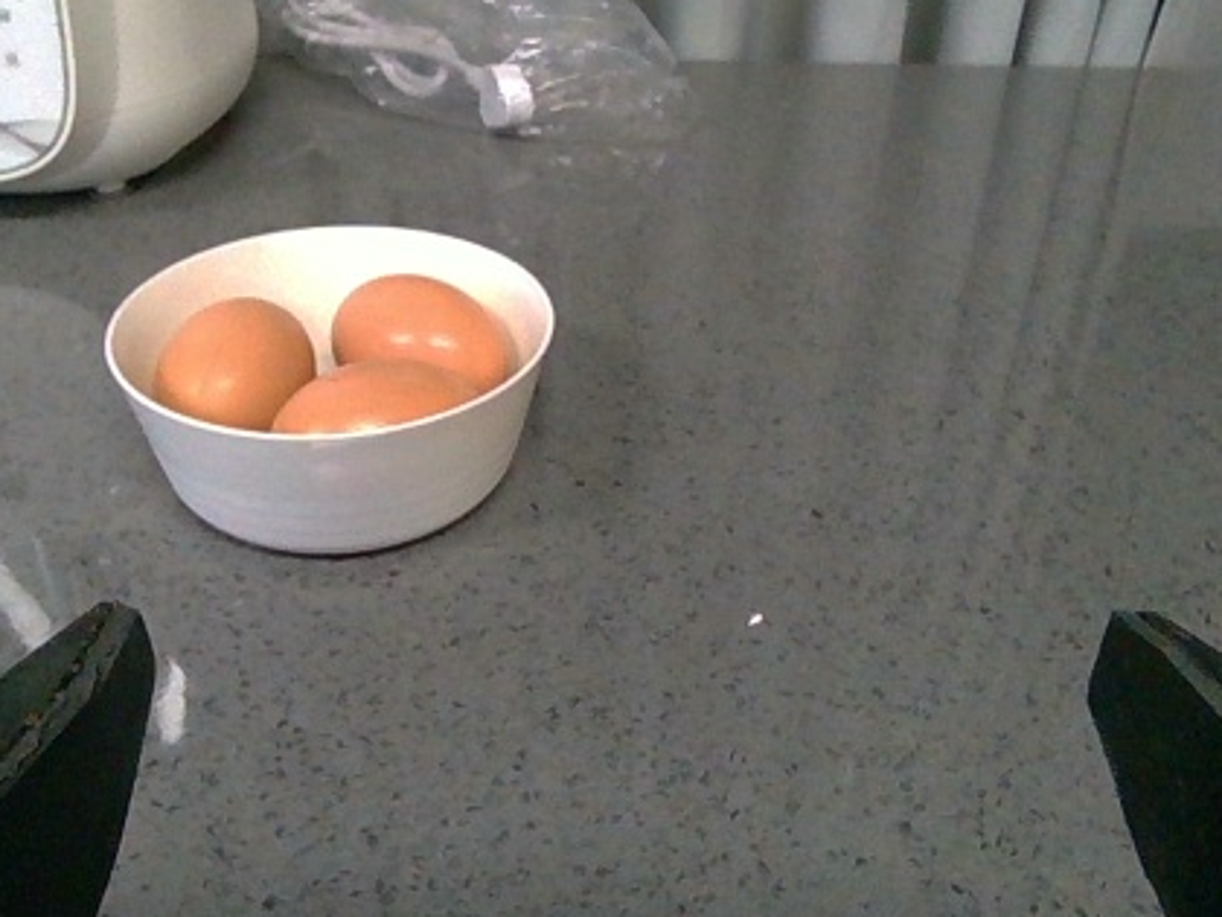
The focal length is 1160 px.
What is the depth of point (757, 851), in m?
0.224
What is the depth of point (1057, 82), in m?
0.673
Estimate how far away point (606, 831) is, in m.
0.228
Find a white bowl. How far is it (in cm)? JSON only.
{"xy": [321, 496], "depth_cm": 27.7}
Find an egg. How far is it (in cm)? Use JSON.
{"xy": [400, 315], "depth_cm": 32.8}
